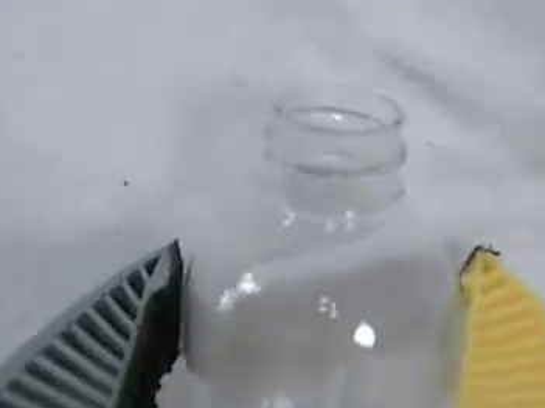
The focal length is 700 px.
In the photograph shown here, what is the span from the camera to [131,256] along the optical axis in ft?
0.44

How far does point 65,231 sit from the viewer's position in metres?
0.13

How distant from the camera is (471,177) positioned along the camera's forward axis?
0.395ft

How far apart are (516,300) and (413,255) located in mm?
18

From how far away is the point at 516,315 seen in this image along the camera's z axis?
0.364ft

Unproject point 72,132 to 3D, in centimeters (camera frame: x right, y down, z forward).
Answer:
(-3.6, -1.3, 12.4)

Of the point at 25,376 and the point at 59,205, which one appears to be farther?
the point at 59,205

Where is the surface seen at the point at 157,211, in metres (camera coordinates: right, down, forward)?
(-0.021, 0.001, 0.129)

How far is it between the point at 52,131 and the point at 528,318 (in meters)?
0.09

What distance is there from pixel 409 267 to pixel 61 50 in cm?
7.1

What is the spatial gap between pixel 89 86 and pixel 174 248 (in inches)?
1.31

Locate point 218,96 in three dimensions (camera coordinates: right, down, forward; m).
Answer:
(-0.009, -0.018, 0.118)

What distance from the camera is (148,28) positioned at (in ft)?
0.38

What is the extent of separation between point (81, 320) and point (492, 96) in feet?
0.24

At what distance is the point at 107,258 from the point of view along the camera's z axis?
13.4 cm

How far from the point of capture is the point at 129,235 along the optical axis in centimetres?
13.2

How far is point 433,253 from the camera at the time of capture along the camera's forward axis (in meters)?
0.12

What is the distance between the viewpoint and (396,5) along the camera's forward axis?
0.11 m
